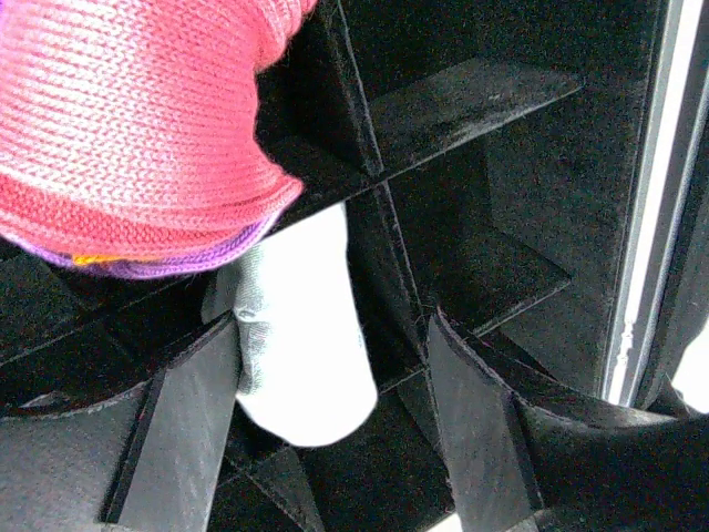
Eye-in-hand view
Who's farther from the camera here, the surface at (438,493) or the magenta-red sock at pixel (123,123)? The surface at (438,493) lies farther out.
Length of the straight line joining the grey sock at pixel (305,345) and the magenta-red sock at pixel (123,123)? About 7.8cm, straight-line.
How far off is the surface at (223,248) from whoever took this picture? Estimated at 9.9cm.
Compute the depth of the surface at (559,276) in camera coordinates. It's 18.6cm away.
I'm trying to tell which is farther from the camera, the surface at (461,505) or the grey sock at pixel (305,345). Looks like the grey sock at pixel (305,345).
Determine the additional camera distance of the surface at (622,390) over the surface at (147,457). by 12.9cm
